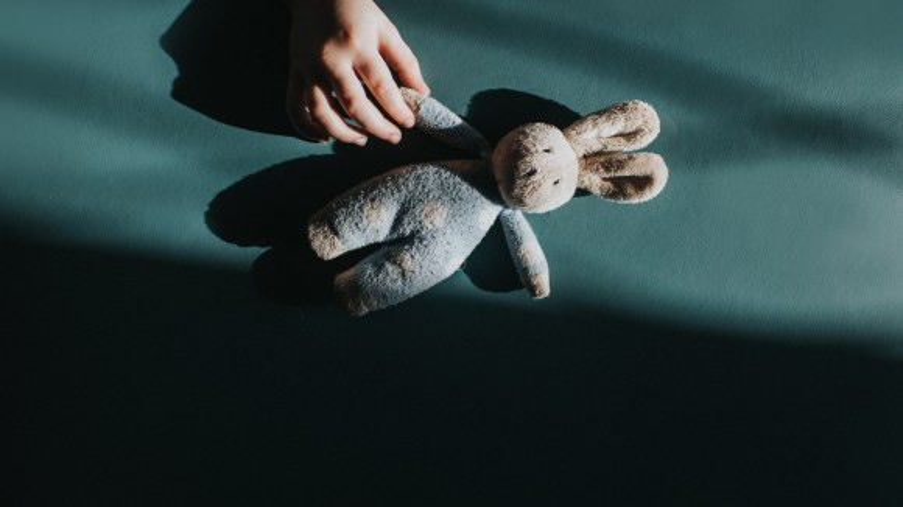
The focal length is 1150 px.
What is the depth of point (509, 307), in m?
0.847
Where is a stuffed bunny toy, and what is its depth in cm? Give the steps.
Location: (478, 198)
Edges: (323, 257), (656, 132)
Size in pixels = √((656 - 323)² + (257 - 132)²) = 356 px
Actual size ≈ 24.5 cm
Depth = focal length · actual size / size in pixels = 1150 · 24.5 / 356 = 79.1 cm
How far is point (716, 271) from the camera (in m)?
0.856
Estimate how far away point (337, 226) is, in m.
0.791
